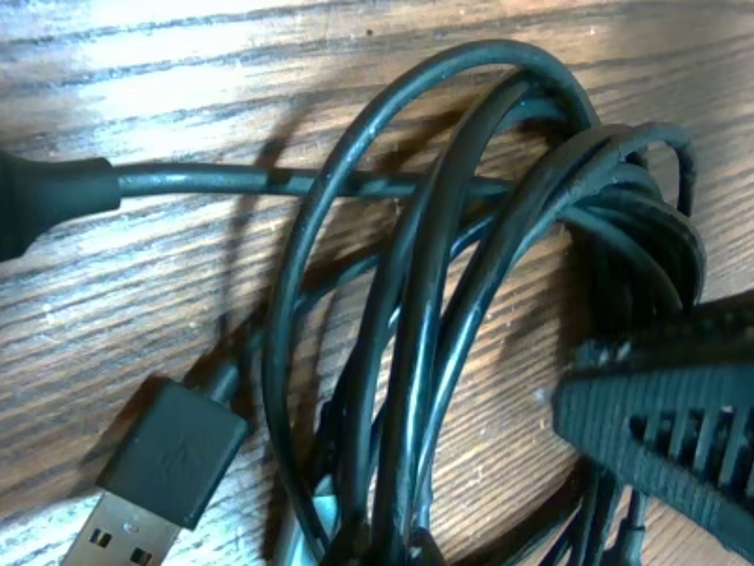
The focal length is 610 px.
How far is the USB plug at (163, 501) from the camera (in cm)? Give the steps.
True size ≈ 1.6 cm
Opposite edges: (105, 469), (197, 520)
Size in pixels = √((197 − 105)² + (520 − 469)²) = 105 px
Depth = focal length × true size / size in pixels = 610 × 1.6 / 105 = 9.3 cm
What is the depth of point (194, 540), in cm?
10.6
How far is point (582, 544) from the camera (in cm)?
16.6
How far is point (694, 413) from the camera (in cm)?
11.8
